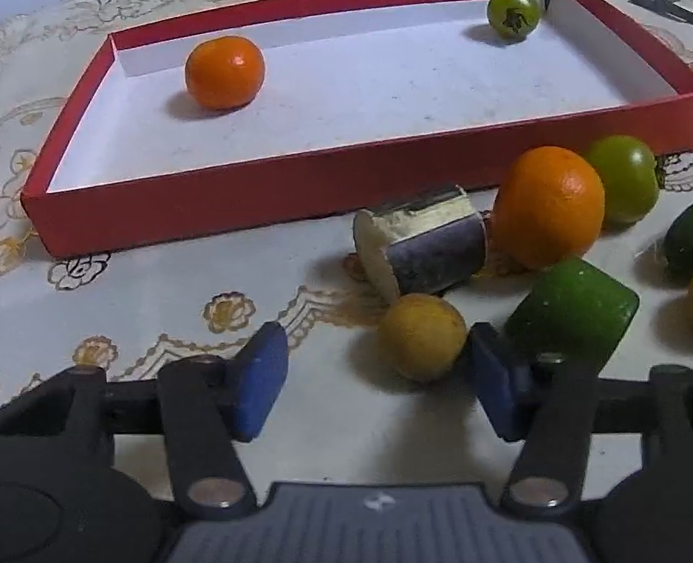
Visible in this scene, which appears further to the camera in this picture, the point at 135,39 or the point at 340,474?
the point at 135,39

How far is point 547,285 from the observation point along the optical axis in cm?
15.3

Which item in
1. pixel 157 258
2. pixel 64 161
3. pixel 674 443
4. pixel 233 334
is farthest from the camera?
pixel 64 161

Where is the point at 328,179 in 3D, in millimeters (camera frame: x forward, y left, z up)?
(207, 7, 38)

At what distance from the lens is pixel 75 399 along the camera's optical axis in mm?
87

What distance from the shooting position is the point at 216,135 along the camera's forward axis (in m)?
0.273

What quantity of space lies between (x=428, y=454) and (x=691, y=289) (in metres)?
0.101

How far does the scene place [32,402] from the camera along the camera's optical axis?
0.085m

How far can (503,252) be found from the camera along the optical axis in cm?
18.6

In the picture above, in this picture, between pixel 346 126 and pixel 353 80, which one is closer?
pixel 346 126

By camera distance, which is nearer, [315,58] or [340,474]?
[340,474]

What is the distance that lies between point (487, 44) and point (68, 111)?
0.255 metres

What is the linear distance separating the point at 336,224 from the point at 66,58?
327 millimetres

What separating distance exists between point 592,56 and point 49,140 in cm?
31.3

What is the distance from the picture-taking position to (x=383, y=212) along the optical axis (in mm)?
174

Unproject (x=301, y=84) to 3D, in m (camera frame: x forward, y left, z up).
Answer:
(0.303, 0.027, 0.113)

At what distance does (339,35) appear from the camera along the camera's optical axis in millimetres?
343

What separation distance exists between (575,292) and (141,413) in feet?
0.387

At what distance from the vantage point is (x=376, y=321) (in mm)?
185

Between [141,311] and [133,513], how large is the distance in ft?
0.483

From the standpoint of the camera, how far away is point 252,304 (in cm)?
19.6

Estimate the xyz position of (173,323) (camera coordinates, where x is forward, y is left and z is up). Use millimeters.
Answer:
(192, 62, -16)

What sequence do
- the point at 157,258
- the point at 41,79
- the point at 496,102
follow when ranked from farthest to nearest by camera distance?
1. the point at 41,79
2. the point at 496,102
3. the point at 157,258
